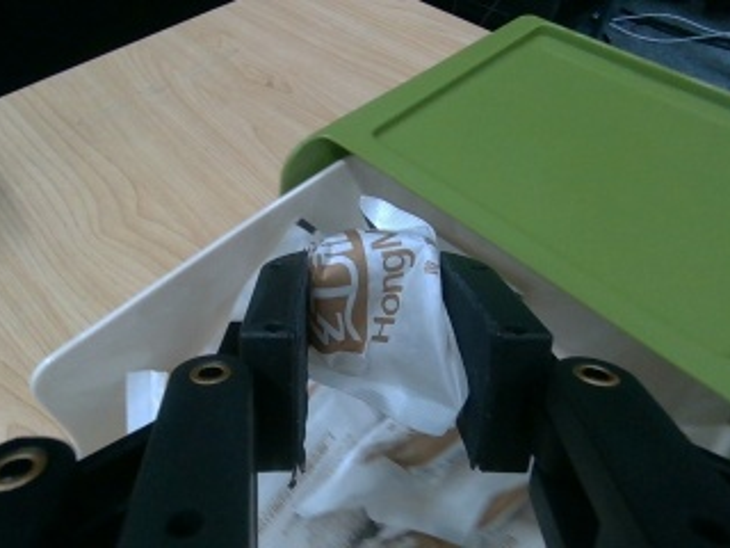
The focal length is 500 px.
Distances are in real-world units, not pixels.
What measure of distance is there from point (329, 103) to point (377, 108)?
232 millimetres

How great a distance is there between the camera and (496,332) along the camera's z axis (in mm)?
75

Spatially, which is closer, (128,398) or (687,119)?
(128,398)

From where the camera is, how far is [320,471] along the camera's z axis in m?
0.142

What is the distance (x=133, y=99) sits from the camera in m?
0.382

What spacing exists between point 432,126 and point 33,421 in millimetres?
225

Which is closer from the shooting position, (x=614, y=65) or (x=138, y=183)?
(x=614, y=65)

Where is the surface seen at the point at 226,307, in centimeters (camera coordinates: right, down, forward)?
(-4.7, 1.1, 16.7)

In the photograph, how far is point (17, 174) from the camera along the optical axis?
325 millimetres

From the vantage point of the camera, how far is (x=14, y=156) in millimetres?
335

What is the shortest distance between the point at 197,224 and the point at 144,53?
0.734ft

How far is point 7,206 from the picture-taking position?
0.306m

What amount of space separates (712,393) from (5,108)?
46.9 centimetres

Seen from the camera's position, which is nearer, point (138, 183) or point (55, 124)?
point (138, 183)

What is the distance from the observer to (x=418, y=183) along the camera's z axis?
150mm

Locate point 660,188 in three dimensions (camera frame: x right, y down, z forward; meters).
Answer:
(0.090, -0.026, 0.160)

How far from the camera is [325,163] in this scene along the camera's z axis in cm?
17.0

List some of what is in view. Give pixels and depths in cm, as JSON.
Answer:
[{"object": "white box", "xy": [138, 332], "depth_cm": 14.3}, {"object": "white packet", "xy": [377, 320], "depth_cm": 8.6}]
